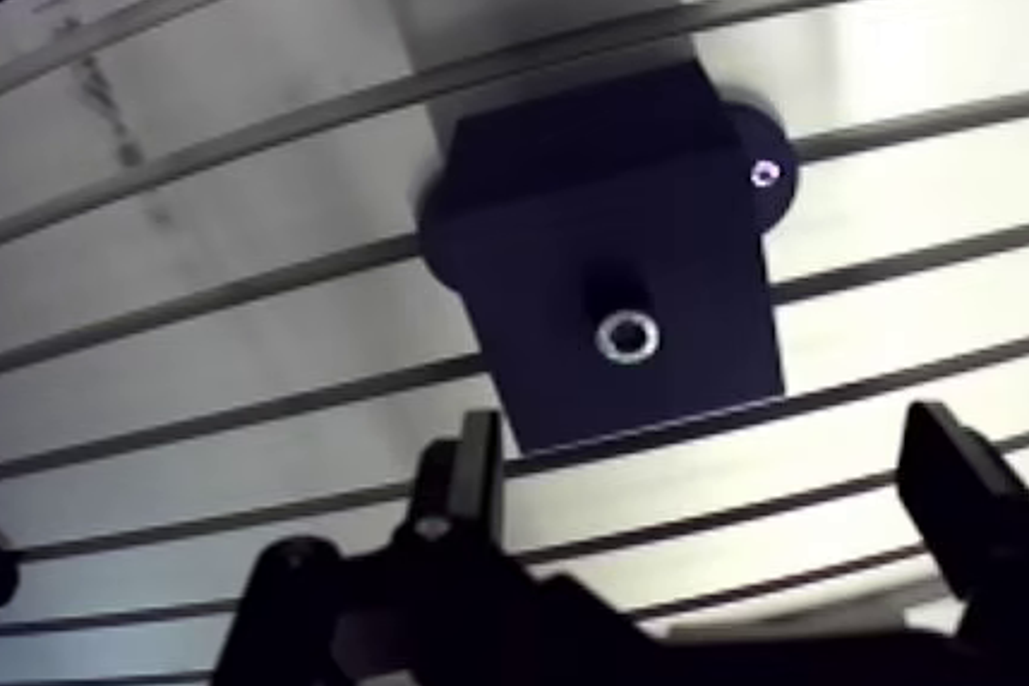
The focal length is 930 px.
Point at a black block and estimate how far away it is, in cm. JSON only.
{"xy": [564, 209], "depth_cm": 21.1}
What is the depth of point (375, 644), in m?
0.12
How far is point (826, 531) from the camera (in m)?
0.37
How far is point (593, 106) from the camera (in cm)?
24.9
